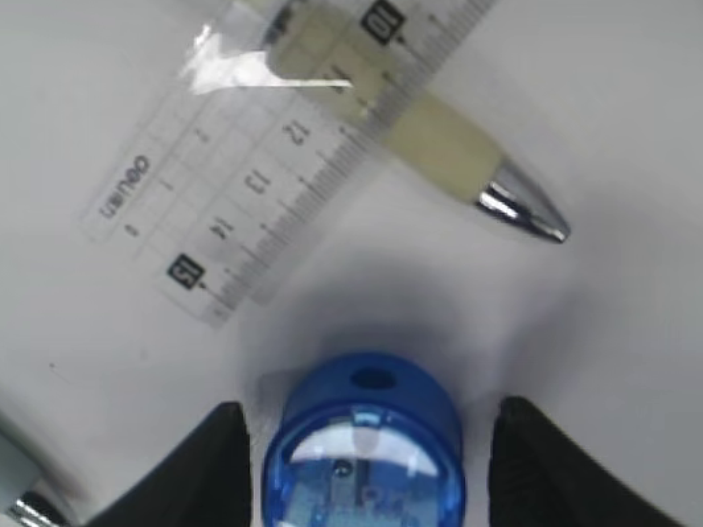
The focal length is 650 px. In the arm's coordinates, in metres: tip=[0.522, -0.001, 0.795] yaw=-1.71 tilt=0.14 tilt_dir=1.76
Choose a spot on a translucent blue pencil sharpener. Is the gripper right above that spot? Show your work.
Translucent blue pencil sharpener: at (365, 470)
Going straight down, the gripper lands at: (364, 418)
Error right in the picture ≈ 0.000 m
Error up in the picture ≈ -0.003 m
Picture right, in the arm's axes = (cos(yaw), sin(yaw)) = (cos(-1.71), sin(-1.71)) = (-0.139, -0.990)
Picture up, in the arm's axes = (-sin(yaw), cos(yaw)) = (0.990, -0.139)
Move = error right × picture right + error up × picture up = 0.000 × (-0.139, -0.990) + (-0.003) × (0.990, -0.139) = (-0.003, 0.000) m
Target = tip + move = (0.522, -0.001) + (-0.003, 0.000) = (0.519, -0.001) m
Length of the move = √((-0.003)² + 0.000²) = 0.003 m
Lined up (within 0.02 m)? 0.003 < 0.02, so yes
